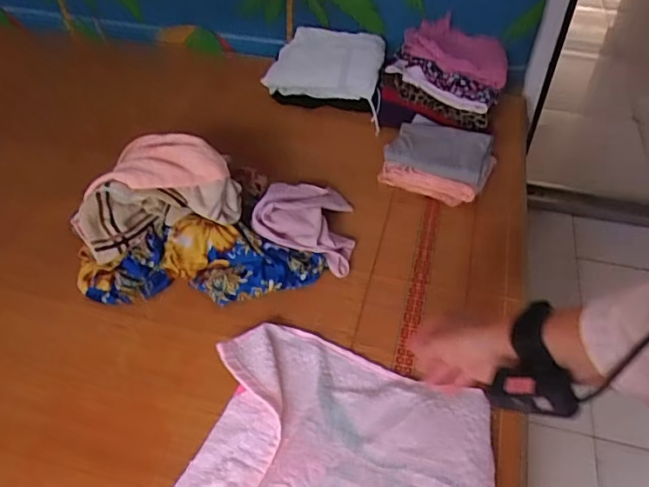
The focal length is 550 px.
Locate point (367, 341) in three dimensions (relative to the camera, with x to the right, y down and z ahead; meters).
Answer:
(0.065, 0.147, 0.828)

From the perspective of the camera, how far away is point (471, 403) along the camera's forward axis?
0.706 m

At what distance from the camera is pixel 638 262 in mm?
1766

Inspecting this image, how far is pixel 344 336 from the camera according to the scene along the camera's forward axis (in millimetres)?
835

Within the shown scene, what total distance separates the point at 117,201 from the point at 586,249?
4.798 feet

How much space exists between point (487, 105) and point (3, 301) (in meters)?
0.975

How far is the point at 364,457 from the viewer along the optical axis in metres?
0.684

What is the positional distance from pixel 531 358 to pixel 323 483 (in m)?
0.317

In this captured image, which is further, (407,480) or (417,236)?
(417,236)

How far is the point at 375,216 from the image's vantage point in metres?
1.028

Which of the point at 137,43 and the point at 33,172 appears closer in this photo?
the point at 33,172

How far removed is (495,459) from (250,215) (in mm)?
522

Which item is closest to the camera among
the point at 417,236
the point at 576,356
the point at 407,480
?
the point at 576,356

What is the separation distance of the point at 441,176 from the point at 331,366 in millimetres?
455

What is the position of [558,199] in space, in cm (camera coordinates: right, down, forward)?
(79.6, -15.0, 188.3)

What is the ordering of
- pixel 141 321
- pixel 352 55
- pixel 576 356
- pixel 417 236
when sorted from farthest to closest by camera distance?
pixel 352 55 > pixel 417 236 > pixel 141 321 > pixel 576 356

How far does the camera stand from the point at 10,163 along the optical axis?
1.095m

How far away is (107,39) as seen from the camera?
1468 millimetres

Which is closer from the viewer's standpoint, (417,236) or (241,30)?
(417,236)

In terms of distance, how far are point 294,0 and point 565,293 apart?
1189mm

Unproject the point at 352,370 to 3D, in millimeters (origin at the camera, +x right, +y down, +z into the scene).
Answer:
(40, 181, 784)

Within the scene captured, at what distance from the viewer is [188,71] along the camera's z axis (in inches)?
53.22

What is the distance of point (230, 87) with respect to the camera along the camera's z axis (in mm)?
1321
